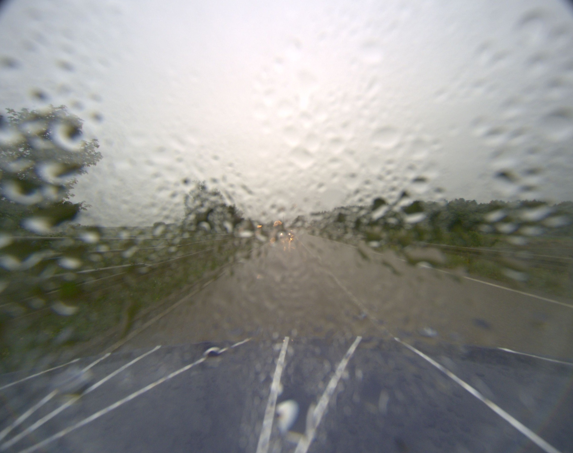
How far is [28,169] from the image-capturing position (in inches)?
326

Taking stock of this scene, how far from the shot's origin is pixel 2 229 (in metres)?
6.94

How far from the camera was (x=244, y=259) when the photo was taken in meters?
11.7

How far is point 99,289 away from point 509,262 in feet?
31.0

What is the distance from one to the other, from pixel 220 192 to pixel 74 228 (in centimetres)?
1700

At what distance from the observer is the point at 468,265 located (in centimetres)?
721

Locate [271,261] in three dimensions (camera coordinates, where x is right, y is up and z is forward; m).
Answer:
(-0.79, -1.79, 11.04)

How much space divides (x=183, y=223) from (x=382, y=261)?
22.2 metres

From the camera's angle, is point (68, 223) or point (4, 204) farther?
point (68, 223)

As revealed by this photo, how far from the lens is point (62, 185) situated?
9085 mm

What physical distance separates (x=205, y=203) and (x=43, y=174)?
18301 mm

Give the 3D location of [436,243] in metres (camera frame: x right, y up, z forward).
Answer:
(12.96, -1.47, 18.42)

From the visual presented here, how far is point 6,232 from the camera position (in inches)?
276

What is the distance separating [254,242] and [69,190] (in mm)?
13533

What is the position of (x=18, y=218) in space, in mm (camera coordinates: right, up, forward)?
(-9353, 281, 7519)

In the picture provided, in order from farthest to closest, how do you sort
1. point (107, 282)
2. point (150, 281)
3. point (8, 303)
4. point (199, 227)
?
point (199, 227) → point (150, 281) → point (107, 282) → point (8, 303)

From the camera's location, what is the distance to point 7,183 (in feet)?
27.5

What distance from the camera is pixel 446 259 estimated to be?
9.01 meters

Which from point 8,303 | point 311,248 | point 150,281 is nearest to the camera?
point 8,303

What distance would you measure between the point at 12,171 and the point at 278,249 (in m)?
13.3

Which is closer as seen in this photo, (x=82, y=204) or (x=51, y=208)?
(x=51, y=208)

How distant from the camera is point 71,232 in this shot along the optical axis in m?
10.0

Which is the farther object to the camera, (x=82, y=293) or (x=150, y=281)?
(x=150, y=281)
